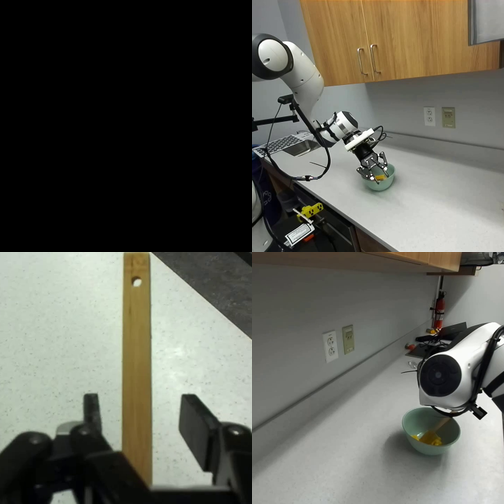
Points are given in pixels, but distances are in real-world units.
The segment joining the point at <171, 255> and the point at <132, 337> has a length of 166.2 centimeters.
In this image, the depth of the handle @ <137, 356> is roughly 15.3 centimeters.
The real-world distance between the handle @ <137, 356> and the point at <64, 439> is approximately 5.2 centimeters.
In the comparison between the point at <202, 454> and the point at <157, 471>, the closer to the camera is the point at <202, 454>.
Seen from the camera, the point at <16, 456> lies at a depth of 10.5 centimeters.
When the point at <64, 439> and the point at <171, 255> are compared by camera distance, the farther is the point at <171, 255>.
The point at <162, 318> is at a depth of 36.2 centimeters.
